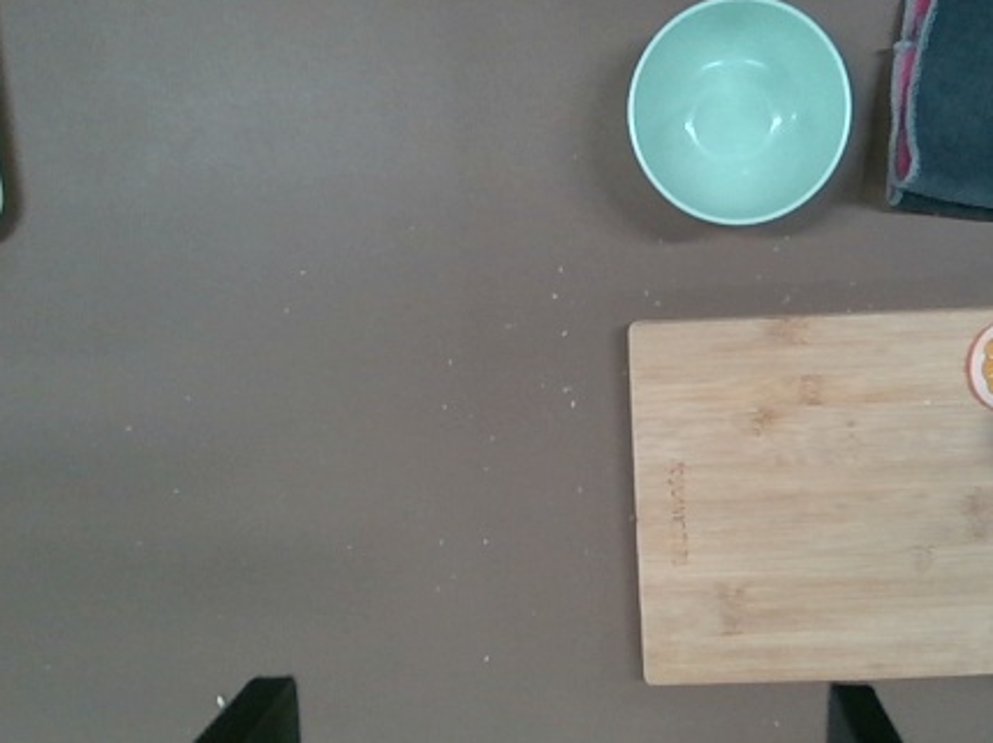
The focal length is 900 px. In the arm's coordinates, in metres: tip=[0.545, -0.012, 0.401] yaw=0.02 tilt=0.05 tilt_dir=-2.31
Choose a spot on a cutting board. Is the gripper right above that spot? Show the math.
Cutting board: pixel (822, 461)
Spot straight below the gripper: (630, 377)
Offset right in the image ≈ 0.118 m
Offset up in the image ≈ -0.054 m
Image right, in the arm's axes = (cos(yaw), sin(yaw)) = (cos(0.02), sin(0.02)) = (1.000, 0.020)
Image up, in the arm's axes = (-sin(yaw), cos(yaw)) = (-0.020, 1.000)
Move = offset right × image right + offset up × image up = 0.118 × (1.000, 0.020) + (-0.054) × (-0.020, 1.000) = (0.119, -0.052) m
Target = tip + move = (0.545, -0.012) + (0.119, -0.052) = (0.664, -0.064) m
Distance to move = √(0.119² + (-0.052)²) = 0.130 m
Lined up (within 0.02 m)? 0.130 ≥ 0.02, so no
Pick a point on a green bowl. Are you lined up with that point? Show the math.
Green bowl: pixel (741, 91)
Spot straight below the gripper: (630, 377)
Offset right in the image ≈ 0.066 m
Offset up in the image ≈ 0.168 m
Image right, in the arm's axes = (cos(yaw), sin(yaw)) = (cos(0.02), sin(0.02)) = (1.000, 0.020)
Image up, in the arm's axes = (-sin(yaw), cos(yaw)) = (-0.020, 1.000)
Move = offset right × image right + offset up × image up = 0.066 × (1.000, 0.020) + 0.168 × (-0.020, 1.000) = (0.063, 0.169) m
Target = tip + move = (0.545, -0.012) + (0.063, 0.169) = (0.608, 0.157) m
Distance to move = √(0.063² + 0.169²) = 0.180 m
Lined up (within 0.02 m)? 0.180 ≥ 0.02, so no
